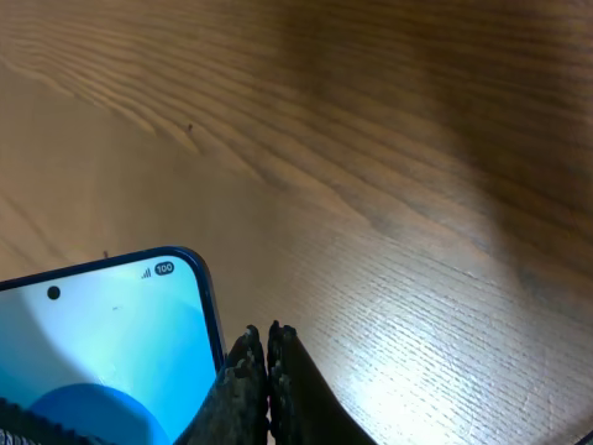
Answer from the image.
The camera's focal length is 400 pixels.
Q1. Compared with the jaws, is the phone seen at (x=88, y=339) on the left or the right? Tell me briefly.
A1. I'm going with left.

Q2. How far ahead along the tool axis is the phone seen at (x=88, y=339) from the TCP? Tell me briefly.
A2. Something like 0.6cm.

